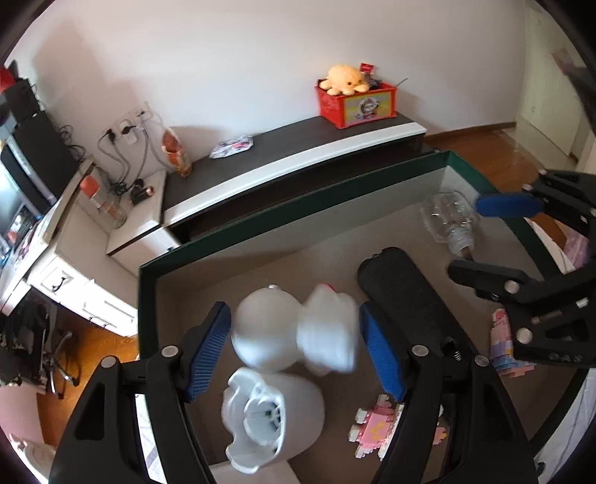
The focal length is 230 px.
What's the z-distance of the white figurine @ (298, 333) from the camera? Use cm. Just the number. 9.8
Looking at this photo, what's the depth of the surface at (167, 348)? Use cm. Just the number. 7.3
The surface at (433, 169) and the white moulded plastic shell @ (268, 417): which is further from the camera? surface at (433, 169)
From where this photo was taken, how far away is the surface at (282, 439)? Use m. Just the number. 0.077
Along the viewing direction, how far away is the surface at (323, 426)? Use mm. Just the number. 112
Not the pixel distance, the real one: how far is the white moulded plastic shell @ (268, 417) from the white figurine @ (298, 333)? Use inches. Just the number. 2.2
